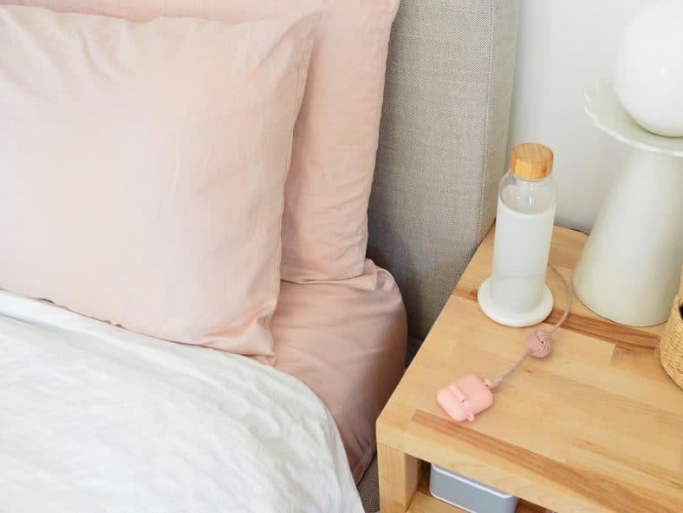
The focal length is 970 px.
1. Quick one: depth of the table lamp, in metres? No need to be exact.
about 1.09 metres
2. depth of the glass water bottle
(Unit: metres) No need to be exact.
about 1.14 metres
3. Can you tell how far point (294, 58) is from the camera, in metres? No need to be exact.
about 1.12 metres
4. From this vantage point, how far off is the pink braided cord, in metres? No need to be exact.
about 1.15 metres
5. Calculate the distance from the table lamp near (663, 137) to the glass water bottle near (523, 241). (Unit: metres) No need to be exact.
about 0.20 metres
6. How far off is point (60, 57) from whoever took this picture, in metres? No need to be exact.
about 1.13 metres
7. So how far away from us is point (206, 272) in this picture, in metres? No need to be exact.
about 1.11 metres
